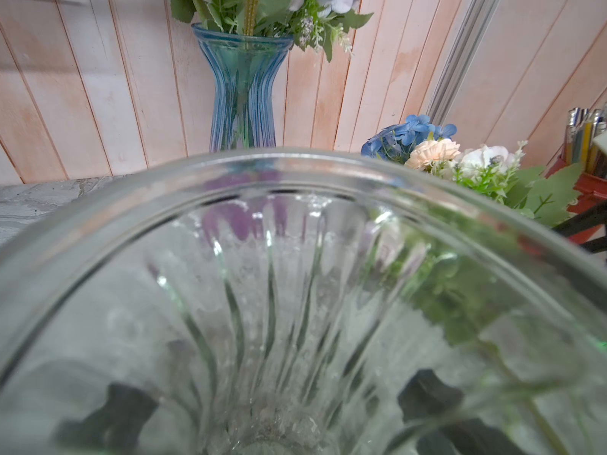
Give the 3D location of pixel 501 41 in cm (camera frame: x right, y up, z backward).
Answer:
(38.5, 34.3, -55.1)

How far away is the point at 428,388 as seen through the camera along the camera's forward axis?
0.09m

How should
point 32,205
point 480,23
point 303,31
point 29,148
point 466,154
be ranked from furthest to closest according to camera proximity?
1. point 480,23
2. point 29,148
3. point 32,205
4. point 466,154
5. point 303,31

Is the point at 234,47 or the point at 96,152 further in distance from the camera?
the point at 96,152

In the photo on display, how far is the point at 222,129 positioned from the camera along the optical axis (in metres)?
0.29

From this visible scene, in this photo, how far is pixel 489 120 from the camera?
59.4cm

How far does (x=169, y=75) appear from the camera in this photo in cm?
41.3

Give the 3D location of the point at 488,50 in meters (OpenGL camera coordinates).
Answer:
(0.376, 0.341, -0.572)

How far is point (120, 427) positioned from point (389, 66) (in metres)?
0.67

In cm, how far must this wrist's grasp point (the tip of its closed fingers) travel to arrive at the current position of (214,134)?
27.8

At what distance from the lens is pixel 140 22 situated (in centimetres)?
36.6

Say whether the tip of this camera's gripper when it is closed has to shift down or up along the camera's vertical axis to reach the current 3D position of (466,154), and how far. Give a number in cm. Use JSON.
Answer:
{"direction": "up", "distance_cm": 12.6}

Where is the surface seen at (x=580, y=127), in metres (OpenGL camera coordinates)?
(0.352, 0.121, -0.366)

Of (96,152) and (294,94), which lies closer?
(96,152)

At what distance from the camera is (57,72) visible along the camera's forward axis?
35.1 centimetres

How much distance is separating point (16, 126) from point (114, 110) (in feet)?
0.46

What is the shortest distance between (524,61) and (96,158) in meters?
0.81

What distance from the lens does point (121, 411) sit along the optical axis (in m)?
0.07

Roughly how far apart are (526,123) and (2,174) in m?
0.95

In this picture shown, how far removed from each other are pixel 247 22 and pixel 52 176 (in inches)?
17.53

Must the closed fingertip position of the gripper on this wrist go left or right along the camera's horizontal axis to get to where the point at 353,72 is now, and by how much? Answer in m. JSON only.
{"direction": "right", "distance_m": 0.108}

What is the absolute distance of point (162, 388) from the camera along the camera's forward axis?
0.11m

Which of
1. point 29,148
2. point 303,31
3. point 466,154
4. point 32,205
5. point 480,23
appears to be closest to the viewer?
point 303,31

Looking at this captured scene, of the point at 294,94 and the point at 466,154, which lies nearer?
the point at 466,154

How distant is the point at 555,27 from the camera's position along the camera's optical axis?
48.4 cm

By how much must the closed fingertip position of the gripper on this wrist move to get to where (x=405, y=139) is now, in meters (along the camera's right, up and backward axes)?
(0.170, 0.185, -0.339)

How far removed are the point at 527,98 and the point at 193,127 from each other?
25.10 inches
